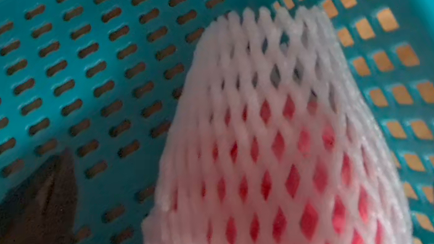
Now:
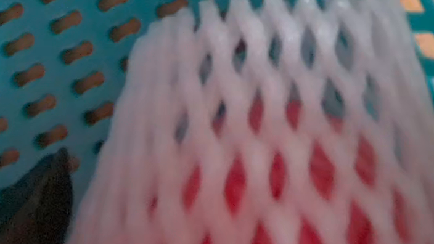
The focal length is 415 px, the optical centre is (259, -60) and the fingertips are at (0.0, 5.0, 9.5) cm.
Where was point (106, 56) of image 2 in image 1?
[123, 89]
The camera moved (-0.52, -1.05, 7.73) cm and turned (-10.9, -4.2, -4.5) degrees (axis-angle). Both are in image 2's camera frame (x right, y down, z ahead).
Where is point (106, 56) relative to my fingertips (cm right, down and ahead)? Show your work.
In image 1: (123, 89)
Lens distortion: small, but non-square pixels can throw off triangulation
Estimated depth ≈ 12.4 cm
Right of the camera ≈ -4.6 cm
Down from the camera ≈ 3.3 cm
Offset = (right, down, depth) − fingertips = (-4.6, 3.3, 12.4) − (0.0, 5.0, 9.5) = (-4.6, -1.7, 2.9) cm
Is that point where the fingertips would close? no
